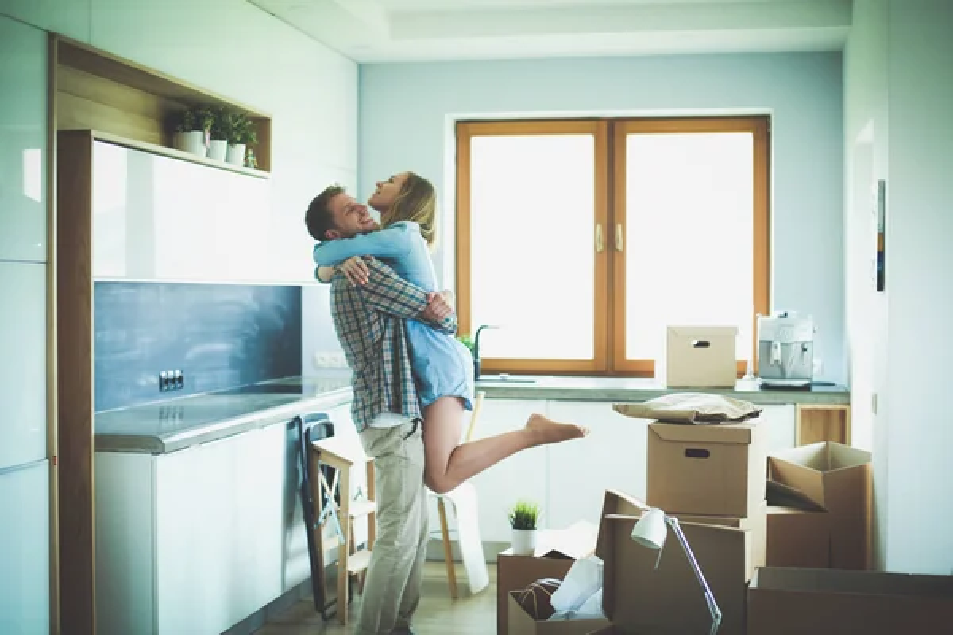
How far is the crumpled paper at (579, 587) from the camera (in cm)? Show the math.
Edges: (585, 556), (584, 616)
Actual size ≈ 14.8 cm
Size in the image = √((585 − 584)² + (616 − 556)²) = 60 px
Focal length ≈ 1070 px
Depth = focal length × actual size ÷ size in the image = 1070 × 14.8 ÷ 60 = 263.9 cm
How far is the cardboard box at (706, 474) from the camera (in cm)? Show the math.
Edges: (646, 467), (765, 467)
Actual size ≈ 33.6 cm
Size in the image = 765 − 646 = 119 px
Depth = focal length × actual size ÷ size in the image = 1070 × 33.6 ÷ 119 = 302.1 cm
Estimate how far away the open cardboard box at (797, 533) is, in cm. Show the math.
Edges: (766, 536), (829, 536)
Actual size ≈ 21.0 cm
Size in the image = 829 − 766 = 63 px
Depth = focal length × actual size ÷ size in the image = 1070 × 21.0 ÷ 63 = 356.7 cm
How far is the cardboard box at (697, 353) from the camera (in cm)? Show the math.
Edges: (665, 356), (736, 356)
Actual size ≈ 33.4 cm
Size in the image = 736 − 665 = 71 px
Depth = focal length × actual size ÷ size in the image = 1070 × 33.4 ÷ 71 = 503.4 cm
